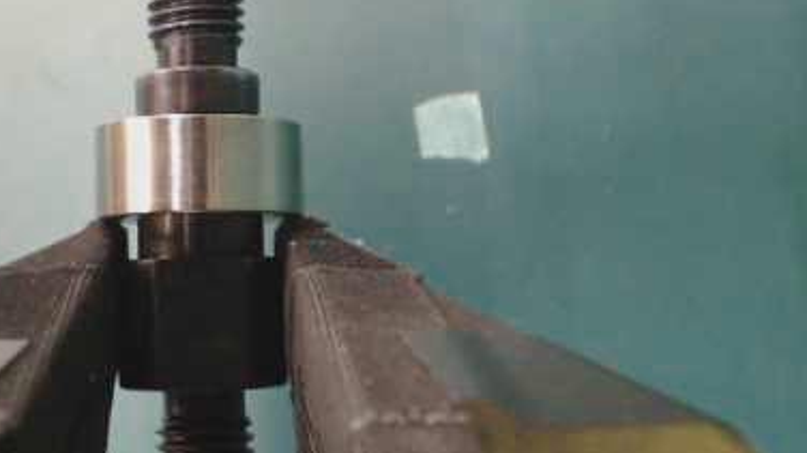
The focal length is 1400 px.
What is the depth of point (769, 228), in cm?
22.2
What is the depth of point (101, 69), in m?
0.252
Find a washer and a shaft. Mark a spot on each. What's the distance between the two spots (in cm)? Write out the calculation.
Washer: at (200, 164), depth ≈ 15.7 cm
Shaft: at (200, 44), depth ≈ 16.2 cm
Difference in the image plane ≈ 1.4 cm
Depth difference = 16.2 − 15.7 = 0.5 cm
Total distance = √(difference in the image plane² + depth difference²) = √(1.4² + 0.5²) = 1.5 cm
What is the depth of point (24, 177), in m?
0.246
